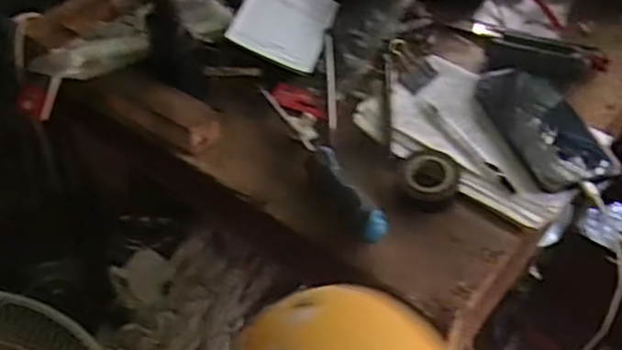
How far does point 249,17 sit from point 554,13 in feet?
1.239

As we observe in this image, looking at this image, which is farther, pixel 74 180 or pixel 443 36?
pixel 74 180

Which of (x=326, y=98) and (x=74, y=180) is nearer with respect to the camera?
(x=326, y=98)

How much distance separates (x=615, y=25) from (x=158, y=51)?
0.536m

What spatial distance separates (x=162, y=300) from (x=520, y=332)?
1.538 feet

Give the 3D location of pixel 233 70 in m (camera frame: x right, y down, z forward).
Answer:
(-0.087, -0.117, 0.744)

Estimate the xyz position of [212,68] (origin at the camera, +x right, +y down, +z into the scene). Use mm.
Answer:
(-110, -119, 743)

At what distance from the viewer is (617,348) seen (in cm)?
82.6

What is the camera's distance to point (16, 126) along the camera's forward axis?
2.907ft

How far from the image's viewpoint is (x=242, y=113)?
693 mm

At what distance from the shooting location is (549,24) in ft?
2.667

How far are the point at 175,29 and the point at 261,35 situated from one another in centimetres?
10.3

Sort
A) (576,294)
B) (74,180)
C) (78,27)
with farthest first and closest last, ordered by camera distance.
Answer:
(74,180) > (576,294) > (78,27)

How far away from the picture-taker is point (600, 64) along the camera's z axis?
0.722 m

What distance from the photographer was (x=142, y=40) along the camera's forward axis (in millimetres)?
719

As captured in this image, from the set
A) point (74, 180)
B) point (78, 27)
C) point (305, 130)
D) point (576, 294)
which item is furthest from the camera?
point (74, 180)

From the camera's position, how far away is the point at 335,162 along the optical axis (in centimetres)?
63.1

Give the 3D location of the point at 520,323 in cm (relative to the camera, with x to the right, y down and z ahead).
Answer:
(27.2, 19.3, 86.3)

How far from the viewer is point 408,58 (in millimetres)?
771

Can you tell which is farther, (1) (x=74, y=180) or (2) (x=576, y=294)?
(1) (x=74, y=180)

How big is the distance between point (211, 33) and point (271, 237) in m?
0.253

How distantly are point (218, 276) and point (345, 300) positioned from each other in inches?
22.55

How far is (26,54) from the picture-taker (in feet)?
2.436
